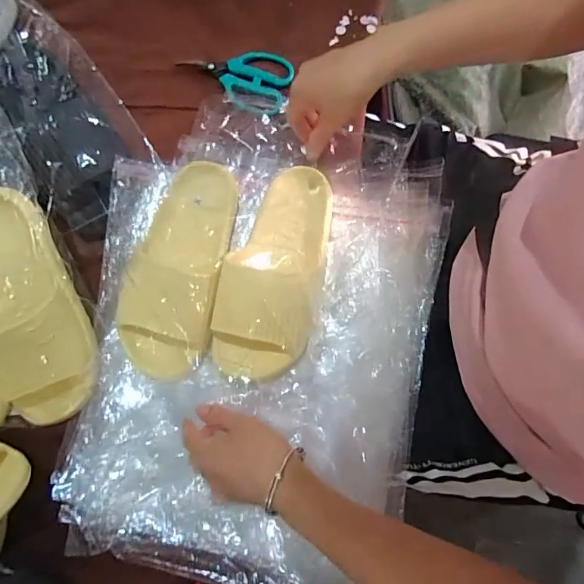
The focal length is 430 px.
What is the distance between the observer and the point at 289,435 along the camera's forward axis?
1.504 feet

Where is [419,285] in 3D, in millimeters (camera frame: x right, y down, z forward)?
(128, -7, 429)

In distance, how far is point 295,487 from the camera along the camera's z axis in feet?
1.070

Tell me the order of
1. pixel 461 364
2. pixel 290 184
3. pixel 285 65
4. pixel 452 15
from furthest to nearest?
1. pixel 285 65
2. pixel 290 184
3. pixel 461 364
4. pixel 452 15

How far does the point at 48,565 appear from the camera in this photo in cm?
43.4

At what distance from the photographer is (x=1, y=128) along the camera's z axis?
47.6 cm

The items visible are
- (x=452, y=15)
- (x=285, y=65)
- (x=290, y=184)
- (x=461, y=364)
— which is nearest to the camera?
(x=452, y=15)

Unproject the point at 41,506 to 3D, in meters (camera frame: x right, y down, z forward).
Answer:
(-0.264, 0.226, 0.468)

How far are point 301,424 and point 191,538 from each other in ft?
0.523

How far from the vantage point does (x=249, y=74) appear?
547 millimetres

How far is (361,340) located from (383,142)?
0.224 meters

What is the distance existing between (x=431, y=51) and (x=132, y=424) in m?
0.461

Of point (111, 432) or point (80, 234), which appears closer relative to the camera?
point (111, 432)

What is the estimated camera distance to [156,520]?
1.487 feet

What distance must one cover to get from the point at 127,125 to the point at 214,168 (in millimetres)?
130

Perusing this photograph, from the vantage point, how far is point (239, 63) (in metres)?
0.549

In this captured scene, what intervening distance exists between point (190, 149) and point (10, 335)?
0.283 metres

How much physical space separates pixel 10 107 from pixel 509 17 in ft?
1.772

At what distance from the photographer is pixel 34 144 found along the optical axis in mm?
482

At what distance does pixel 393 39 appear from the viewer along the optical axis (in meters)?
0.356

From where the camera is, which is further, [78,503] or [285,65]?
[285,65]

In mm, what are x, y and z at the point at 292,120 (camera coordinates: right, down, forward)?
(1, -177, 443)
